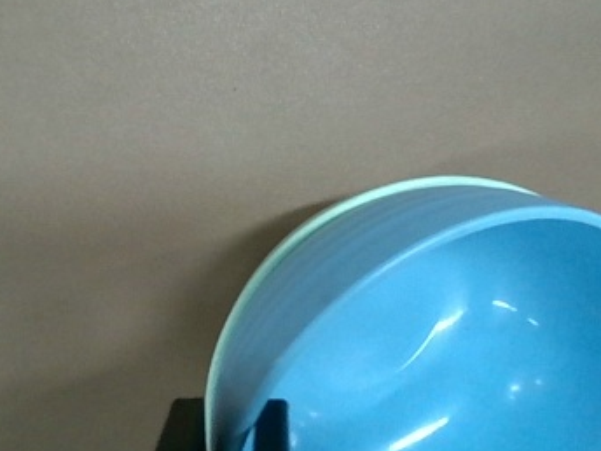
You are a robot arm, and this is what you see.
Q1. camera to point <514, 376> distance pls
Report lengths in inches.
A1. approximately 9.1 inches

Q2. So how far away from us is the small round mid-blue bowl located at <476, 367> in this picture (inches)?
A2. approximately 9.3 inches

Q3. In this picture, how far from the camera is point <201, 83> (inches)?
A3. approximately 8.8 inches

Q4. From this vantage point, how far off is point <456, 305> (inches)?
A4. approximately 9.3 inches

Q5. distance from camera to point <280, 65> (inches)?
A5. approximately 8.9 inches

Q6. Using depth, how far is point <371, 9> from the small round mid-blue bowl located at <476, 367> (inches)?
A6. approximately 5.0 inches

